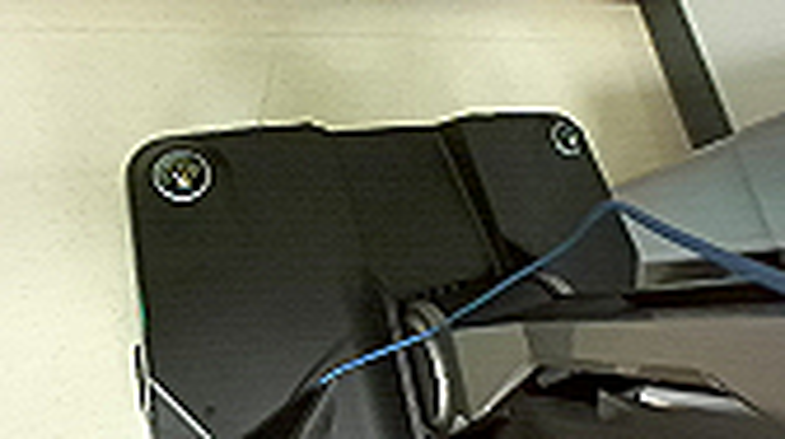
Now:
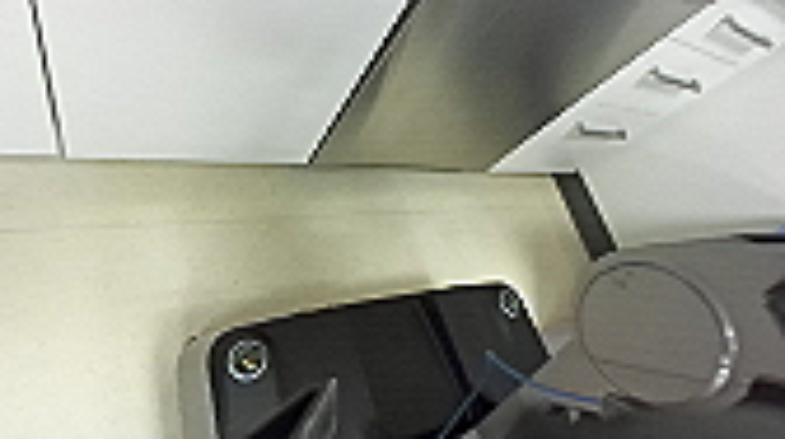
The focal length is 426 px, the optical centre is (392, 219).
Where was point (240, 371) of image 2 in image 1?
[171, 187]
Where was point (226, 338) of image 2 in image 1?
[154, 147]
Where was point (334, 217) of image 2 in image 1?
[340, 37]
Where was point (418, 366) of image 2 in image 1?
[430, 205]
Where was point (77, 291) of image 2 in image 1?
[15, 111]
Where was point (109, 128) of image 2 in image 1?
out of view
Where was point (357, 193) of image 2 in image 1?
[372, 9]
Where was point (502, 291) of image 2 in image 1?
[556, 123]
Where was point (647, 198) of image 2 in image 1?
[773, 18]
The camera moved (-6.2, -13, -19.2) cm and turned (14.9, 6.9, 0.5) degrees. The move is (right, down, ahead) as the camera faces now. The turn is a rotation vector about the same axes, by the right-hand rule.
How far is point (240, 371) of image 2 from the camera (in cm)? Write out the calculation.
Match in image 1: (171, 187)
Lens distortion: small
Without the rotation = (171, 187) rotated by (-14.9, -6.9, -0.5) degrees = (97, 303)
Shift in x = 97 - 240 = -143 px
Pixels from centre = 97 - 392 = -295 px
Depth = (focal length × move right - pixels from centre × move ahead) / shift = (426 × (-6.2) - (-295) × (-19.2)) / (-143) = (-2641.2 - 5664) / (-143) = -8305.2 / (-143) = 58.1 cm
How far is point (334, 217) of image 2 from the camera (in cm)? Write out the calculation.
Match in image 1: (340, 37)
Lens distortion: small
Without the rotation = (340, 37) rotated by (-14.9, -6.9, -0.5) degrees = (291, 156)
Shift in y = 156 - 217 = -61 px
Pixels from centre = 156 - 219 = -63 px
Depth = (focal length × move down - pixels from centre × move ahead) / shift = (426 × (-13) - (-63) × (-19.2)) / (-61) = (-5538 - 1209.6) / (-61) = -6747.6 / (-61) = 110.6 cm
